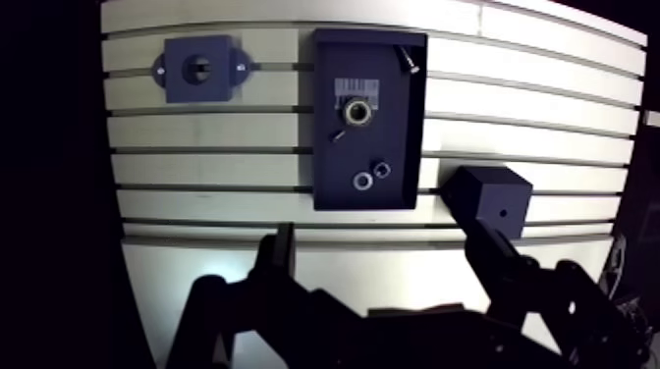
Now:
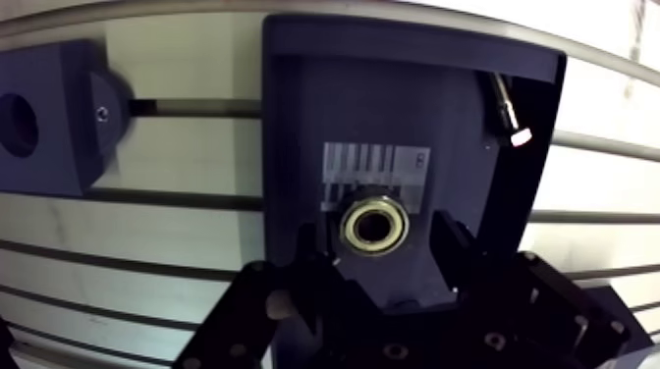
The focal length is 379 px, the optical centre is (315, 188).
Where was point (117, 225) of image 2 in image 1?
[234, 125]
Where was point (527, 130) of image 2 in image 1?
[417, 66]
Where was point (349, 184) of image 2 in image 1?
[346, 96]
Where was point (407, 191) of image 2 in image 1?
[371, 99]
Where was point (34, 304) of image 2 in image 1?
[158, 194]
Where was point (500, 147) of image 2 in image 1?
[409, 77]
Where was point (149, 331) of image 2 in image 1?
[239, 197]
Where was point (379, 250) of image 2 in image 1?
[361, 124]
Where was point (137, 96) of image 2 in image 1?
[254, 61]
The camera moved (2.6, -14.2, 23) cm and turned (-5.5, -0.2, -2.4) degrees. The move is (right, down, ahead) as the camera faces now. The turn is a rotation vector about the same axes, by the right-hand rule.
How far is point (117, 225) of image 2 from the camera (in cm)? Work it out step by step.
In image 1: (234, 125)
Lens distortion: too large to triangulate
Depth ≈ 19.9 cm
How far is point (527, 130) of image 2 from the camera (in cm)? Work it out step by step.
In image 1: (417, 66)
Lens distortion: too large to triangulate
Depth ≈ 14.9 cm
